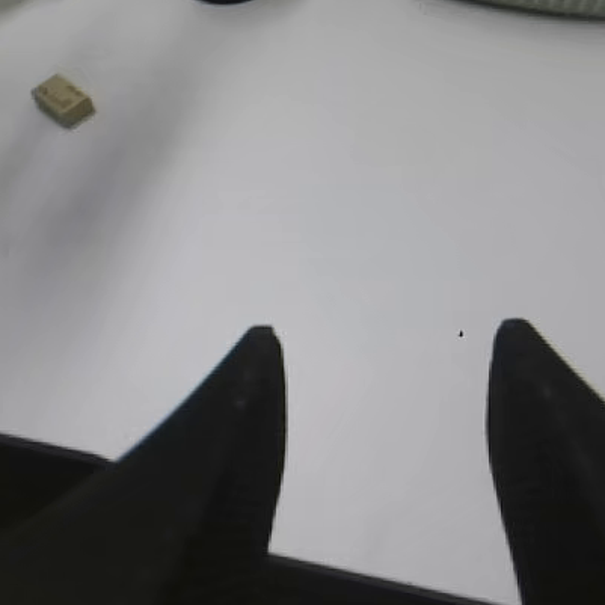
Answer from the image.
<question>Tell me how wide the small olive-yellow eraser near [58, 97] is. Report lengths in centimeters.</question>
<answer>About 2.2 cm.</answer>
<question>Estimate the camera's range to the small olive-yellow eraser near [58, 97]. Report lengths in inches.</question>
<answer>16.8 in.</answer>
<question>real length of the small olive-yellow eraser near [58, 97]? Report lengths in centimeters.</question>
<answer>3.1 cm end to end.</answer>
